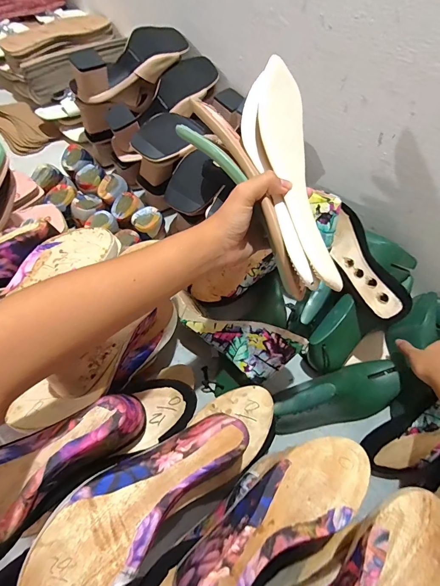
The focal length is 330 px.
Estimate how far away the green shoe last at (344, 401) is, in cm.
50.2
